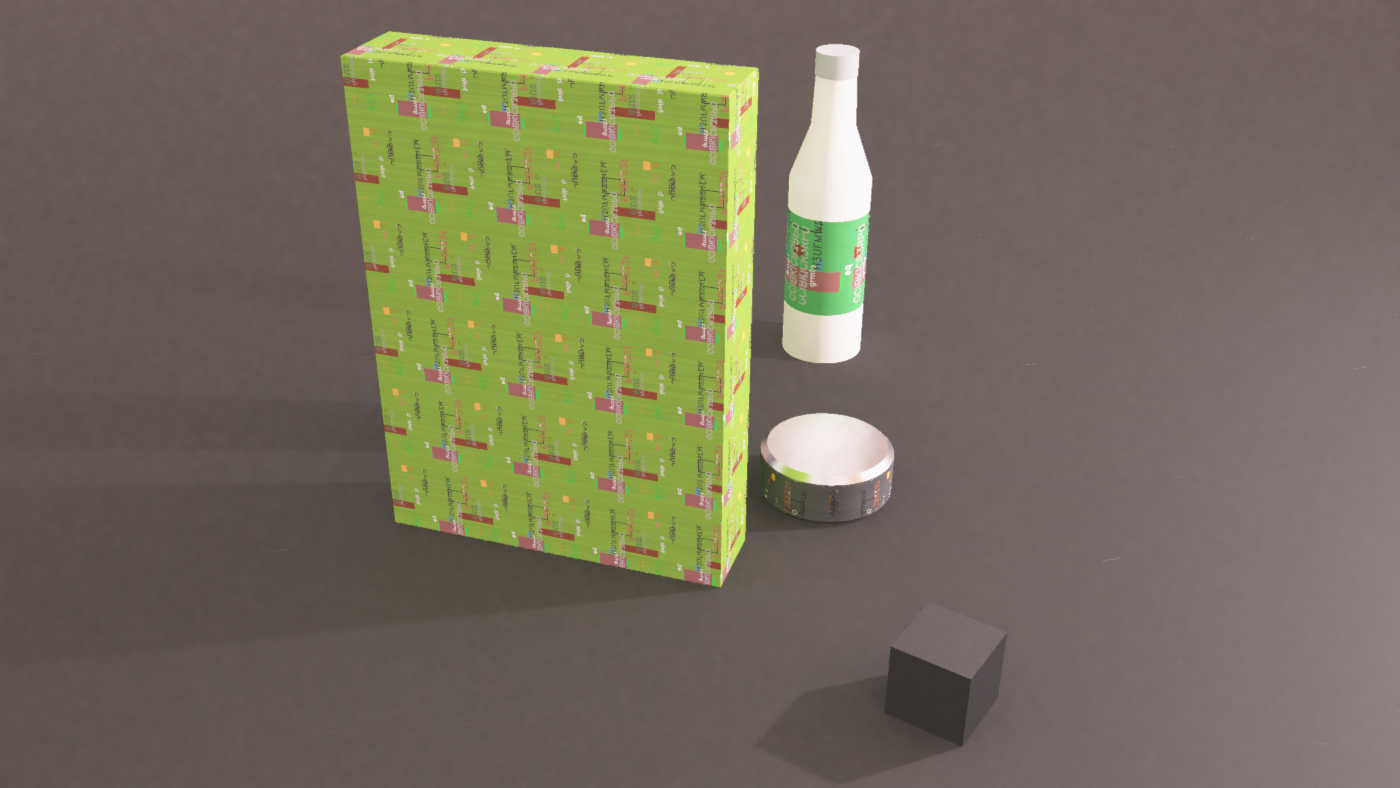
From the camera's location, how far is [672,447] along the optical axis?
0.78 meters

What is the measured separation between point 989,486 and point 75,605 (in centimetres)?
56.1

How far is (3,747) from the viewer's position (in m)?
0.70

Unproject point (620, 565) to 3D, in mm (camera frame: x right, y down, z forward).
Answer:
(-47, 102, 835)

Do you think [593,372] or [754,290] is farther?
[754,290]

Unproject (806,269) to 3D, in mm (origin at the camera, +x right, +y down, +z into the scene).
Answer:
(78, -92, 1033)

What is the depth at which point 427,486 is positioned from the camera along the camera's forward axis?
853 mm

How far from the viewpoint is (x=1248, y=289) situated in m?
1.19

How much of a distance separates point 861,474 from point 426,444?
26.5cm

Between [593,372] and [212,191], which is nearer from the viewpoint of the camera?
[593,372]

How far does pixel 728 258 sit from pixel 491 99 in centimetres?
14.5

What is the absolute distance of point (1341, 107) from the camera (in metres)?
1.63

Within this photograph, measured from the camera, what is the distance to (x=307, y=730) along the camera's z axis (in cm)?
71.4

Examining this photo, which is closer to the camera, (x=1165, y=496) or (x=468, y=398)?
(x=468, y=398)

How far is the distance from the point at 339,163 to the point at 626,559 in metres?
0.77

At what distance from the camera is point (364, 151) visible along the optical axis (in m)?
0.76

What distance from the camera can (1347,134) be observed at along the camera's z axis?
1.54 meters
